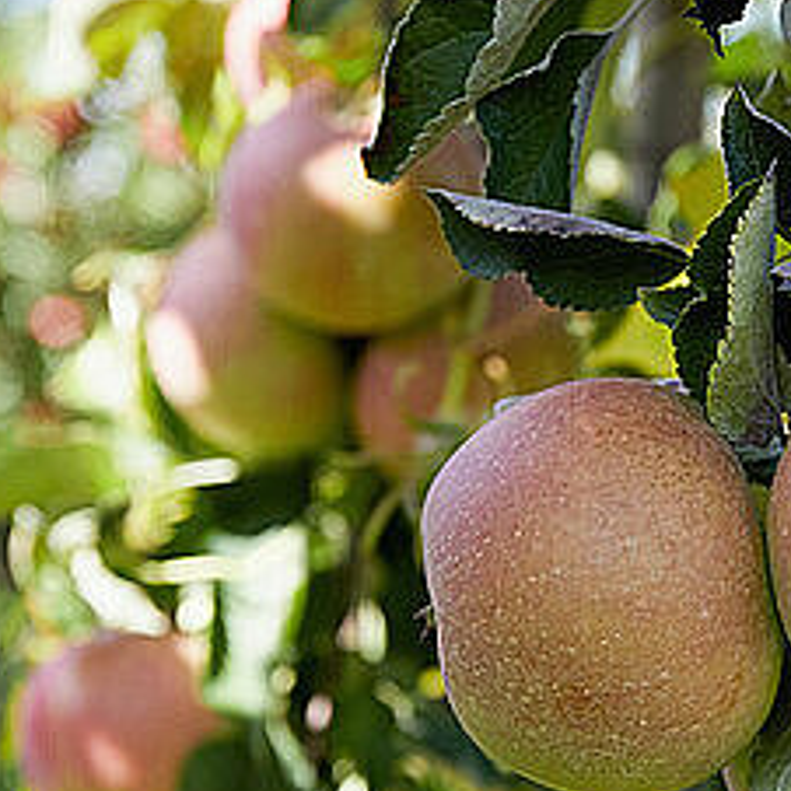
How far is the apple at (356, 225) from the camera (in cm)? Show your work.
Endpoints: (216, 186), (479, 186)
True size ≈ 11.8 cm
Apparent size = 479 − 216 = 263 px
Focal length ≈ 1840 px
Depth = focal length × true size / apparent size = 1840 × 11.8 / 263 = 82.6 cm
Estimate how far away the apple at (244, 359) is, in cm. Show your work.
Endpoints: (164, 272), (334, 440)
True size ≈ 11.4 cm
Apparent size = √((334 − 164)² + (440 − 272)²) = 239 px
Depth = focal length × true size / apparent size = 1840 × 11.4 / 239 = 87.8 cm
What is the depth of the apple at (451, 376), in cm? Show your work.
Endpoints: (354, 433), (564, 315)
True size ≈ 10.7 cm
Apparent size = √((564 − 354)² + (433 − 315)²) = 241 px
Depth = focal length × true size / apparent size = 1840 × 10.7 / 241 = 81.7 cm
